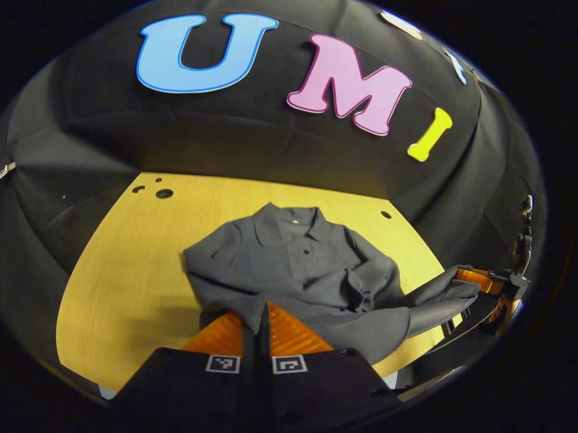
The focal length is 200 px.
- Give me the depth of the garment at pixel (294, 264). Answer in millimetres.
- around 426 mm
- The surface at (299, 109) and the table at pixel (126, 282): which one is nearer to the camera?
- the table at pixel (126, 282)
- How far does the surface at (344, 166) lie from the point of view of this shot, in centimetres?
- around 63 cm
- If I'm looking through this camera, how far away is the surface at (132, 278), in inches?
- around 10 in
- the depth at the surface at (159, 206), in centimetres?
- around 45 cm
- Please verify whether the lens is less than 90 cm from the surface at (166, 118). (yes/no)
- yes
